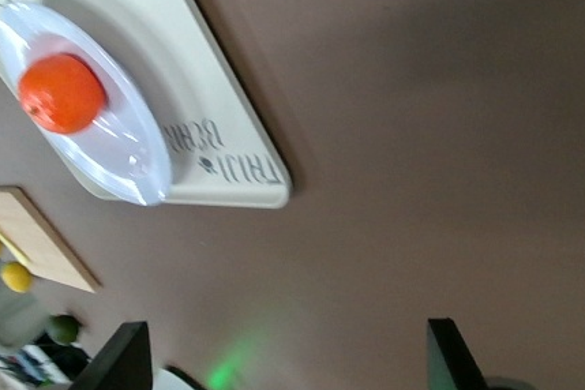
Measured across, the small round bright orange fruit comes to 7.3 cm.
The distance from the camera to the plate at (120, 152) is 55.7 cm.
The small round bright orange fruit has a depth from the camera of 47.7 cm.
